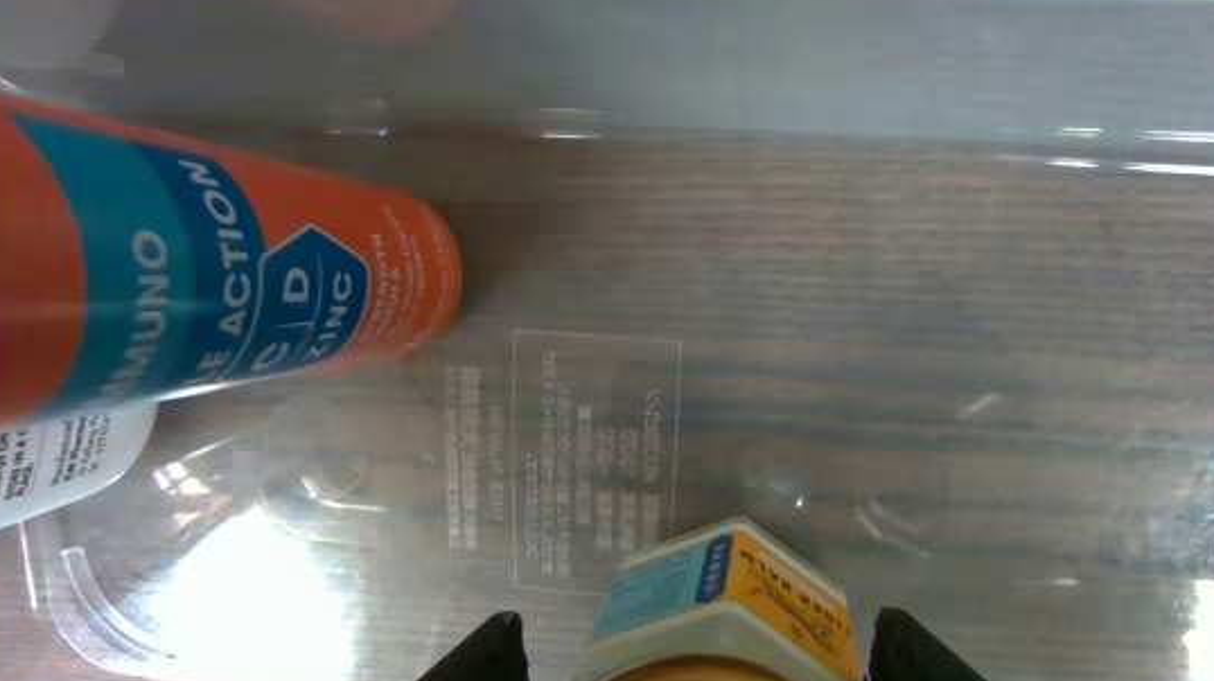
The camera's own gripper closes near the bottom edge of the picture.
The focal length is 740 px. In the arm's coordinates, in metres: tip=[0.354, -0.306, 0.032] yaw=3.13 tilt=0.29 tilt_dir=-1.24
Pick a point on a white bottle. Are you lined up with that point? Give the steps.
White bottle: pixel (57, 458)
Spot straight below the gripper: (697, 648)
Offset right in the picture ≈ -0.102 m
Offset up in the picture ≈ 0.018 m
Picture right, in the arm's axes = (cos(yaw), sin(yaw)) = (cos(3.13), sin(3.13)) = (-1.000, 0.012)
Picture up, in the arm's axes = (-sin(yaw), cos(yaw)) = (-0.012, -1.000)
Move = offset right · picture right + offset up · picture up = -0.102 · (-1.000, 0.012) + 0.018 · (-0.012, -1.000) = (0.102, -0.019) m
Goal = tip + move = (0.354, -0.306) + (0.102, -0.019) = (0.456, -0.325) m
Distance to move = √(0.102² + (-0.019)²) = 0.104 m
Lined up (within 0.02 m)? 0.104 ≥ 0.02, so no
